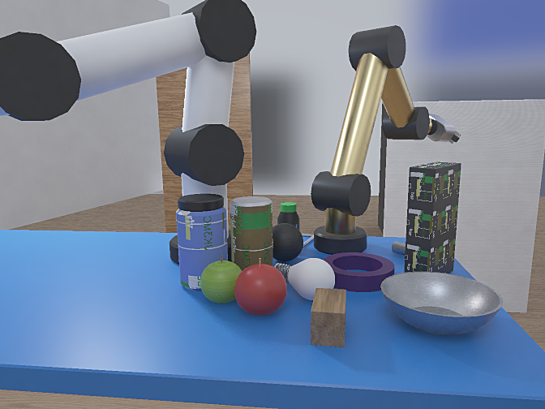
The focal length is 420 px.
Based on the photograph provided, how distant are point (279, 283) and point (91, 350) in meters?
0.222

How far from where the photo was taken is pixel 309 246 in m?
0.821

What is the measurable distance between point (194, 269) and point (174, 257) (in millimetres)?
139

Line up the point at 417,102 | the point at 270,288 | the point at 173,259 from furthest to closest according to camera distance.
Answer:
the point at 417,102
the point at 173,259
the point at 270,288

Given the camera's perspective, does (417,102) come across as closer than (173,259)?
No

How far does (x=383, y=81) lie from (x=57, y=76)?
1.831 ft

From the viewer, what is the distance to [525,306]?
6.535 feet

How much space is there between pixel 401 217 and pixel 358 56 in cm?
129.8

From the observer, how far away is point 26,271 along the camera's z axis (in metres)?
0.701

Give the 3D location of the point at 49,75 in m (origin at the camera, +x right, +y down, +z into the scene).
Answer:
(-0.270, -0.157, 0.506)

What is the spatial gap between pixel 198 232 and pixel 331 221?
0.936ft

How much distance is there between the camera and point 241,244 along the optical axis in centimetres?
63.5

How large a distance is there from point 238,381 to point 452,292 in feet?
1.007

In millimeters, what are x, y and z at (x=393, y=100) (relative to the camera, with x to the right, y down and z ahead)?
(260, -223, 896)

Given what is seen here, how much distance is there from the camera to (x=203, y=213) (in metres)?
0.584

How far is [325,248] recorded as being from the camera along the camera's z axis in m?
0.767

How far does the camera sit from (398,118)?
945 mm

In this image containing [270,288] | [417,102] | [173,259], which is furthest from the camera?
[417,102]

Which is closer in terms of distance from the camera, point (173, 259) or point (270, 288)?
point (270, 288)

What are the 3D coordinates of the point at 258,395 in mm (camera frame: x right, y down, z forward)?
(-14, 183, 399)

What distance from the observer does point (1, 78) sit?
0.479 metres

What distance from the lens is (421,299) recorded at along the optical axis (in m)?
0.546
